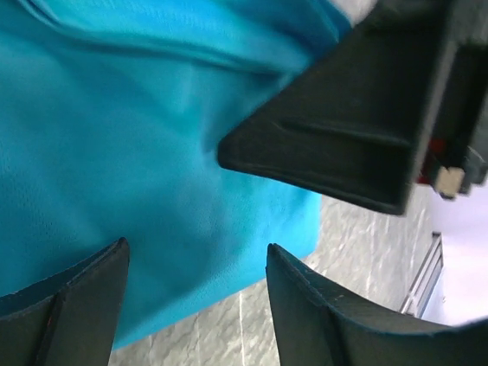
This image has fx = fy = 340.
Question: is the teal cloth near (85, 112) left of the jaws
A: No
B: Yes
Answer: B

Question: Would the teal cloth near (85, 112) remain out ahead of the end effector after it moves 20 mm forward?
A: No
B: Yes
Answer: B

